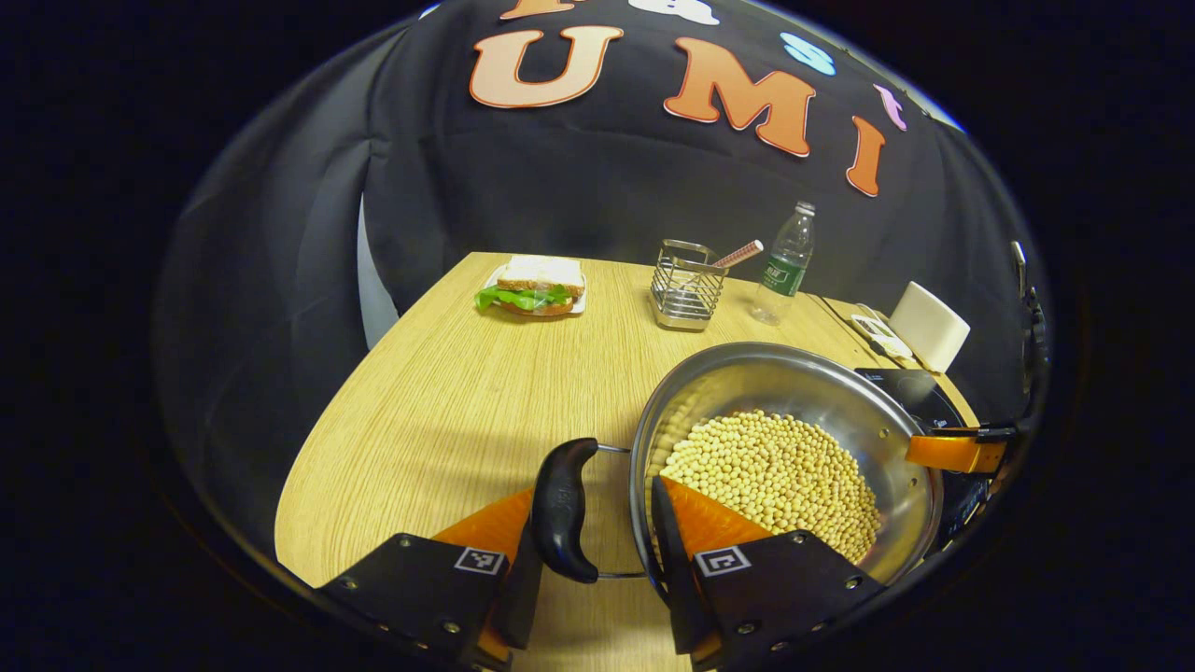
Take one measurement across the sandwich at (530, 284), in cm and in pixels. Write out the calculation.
Physical size ≈ 11.0 cm
Opposite edges: (496, 282), (584, 288)
Apparent size = √((584 - 496)² + (288 - 282)²) = 88 px
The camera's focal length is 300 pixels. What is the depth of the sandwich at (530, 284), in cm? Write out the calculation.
Distance = focal length · physical size / apparent size = 300 · 11.0 / 88 = 37.5 cm
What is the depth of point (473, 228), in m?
0.607
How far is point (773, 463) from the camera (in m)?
0.187
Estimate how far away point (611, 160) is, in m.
0.509
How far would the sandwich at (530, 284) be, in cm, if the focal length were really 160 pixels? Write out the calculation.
Distance = focal length · physical size / apparent size = 160 · 11.0 / 88 = 20.0 cm
